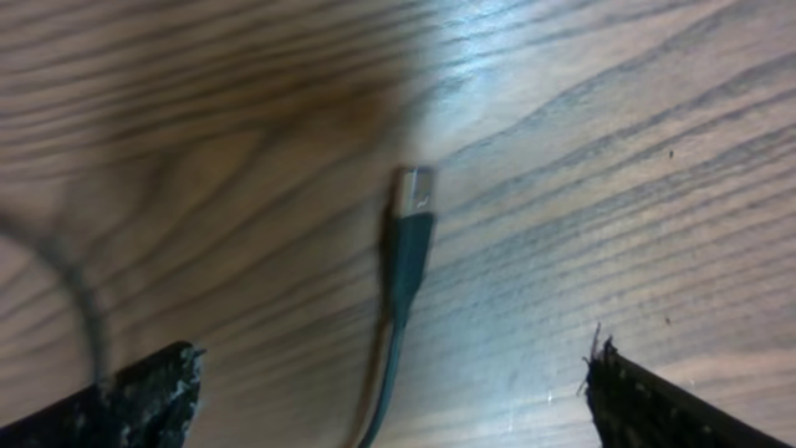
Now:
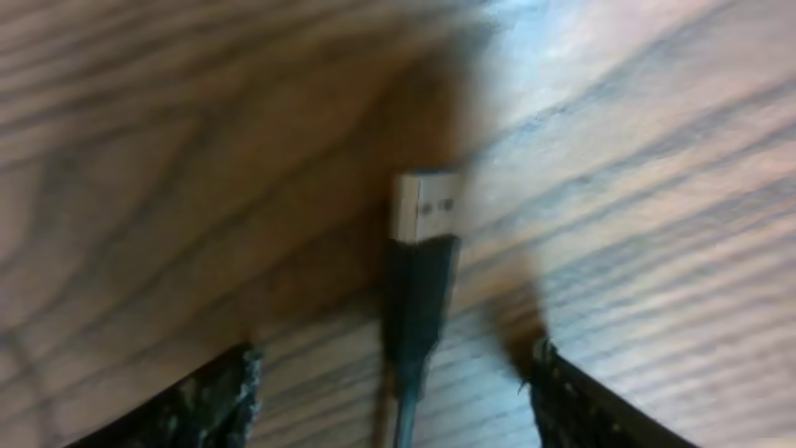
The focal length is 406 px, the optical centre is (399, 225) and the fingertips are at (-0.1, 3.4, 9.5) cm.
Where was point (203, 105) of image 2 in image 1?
[270, 120]
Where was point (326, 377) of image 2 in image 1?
[340, 314]
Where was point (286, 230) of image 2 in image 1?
[319, 206]
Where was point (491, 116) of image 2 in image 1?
[460, 135]
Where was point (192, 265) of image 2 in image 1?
[251, 230]
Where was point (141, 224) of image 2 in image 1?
[218, 200]
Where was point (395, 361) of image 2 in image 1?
[388, 297]
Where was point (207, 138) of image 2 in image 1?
[271, 143]
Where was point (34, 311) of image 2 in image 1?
[134, 260]
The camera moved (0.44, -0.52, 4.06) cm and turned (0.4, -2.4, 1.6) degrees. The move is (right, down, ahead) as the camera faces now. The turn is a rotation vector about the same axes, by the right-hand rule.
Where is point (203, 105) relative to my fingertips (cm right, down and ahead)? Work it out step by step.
Same point in image 1: (270, 120)
Lens distortion: small
Corrected for the turn = (270, 120) rotated by (-0.4, 2.4, -1.6) degrees = (286, 128)
Disparity in x = 286 - 203 = 83 px
Pixels from centre = 286 - 399 = -113 px
Depth = (focal length * move right - pixels from centre * move ahead) / disparity = (406 * 0.44 - (-113) * 4.06) / 83 = (178.64 - (-458.78)) / 83 = 637.42 / 83 = 7.7 cm
Right of the camera = (x - centre x) * depth / focal length = (203 - 399) * 7.7 / 406 = -3.7 cm
Down from the camera = (y - centre y) * depth / focal length = (105 - 225) * 7.7 / 406 = -2.3 cm
Offset = (right, down, depth) - fingertips = (-3.7, -2.3, 7.7) - (-0.1, 3.4, 9.5) = (-3.6, -5.7, -1.8) cm
Would the fingertips close on that exact spot? no
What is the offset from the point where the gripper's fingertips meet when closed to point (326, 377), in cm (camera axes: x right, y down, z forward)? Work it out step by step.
Same point in image 1: (340, 314)
Lens distortion: small
Corrected for the turn = (340, 314) rotated by (-0.4, 2.4, -1.6) degrees = (360, 318)
Disparity in y = 318 - 377 = -59 px
Pixels from centre = 318 - 225 = 93 px
Depth = (focal length * move down - pixels from centre * move ahead) / disparity = (406 * (-0.52) - 93 * 4.06) / (-59) = (-211.12 - 377.58) / (-59) = -588.7 / (-59) = 10.0 cm
Right of the camera = (x - centre x) * depth / focal length = (326 - 399) * 10.0 / 406 = -1.8 cm
Down from the camera = (y - centre y) * depth / focal length = (377 - 225) * 10.0 / 406 = 3.7 cm
Offset = (right, down, depth) - fingertips = (-1.8, 3.7, 10.0) - (-0.1, 3.4, 9.5) = (-1.7, 0.3, 0.5) cm
Would the fingertips close on that exact spot? yes
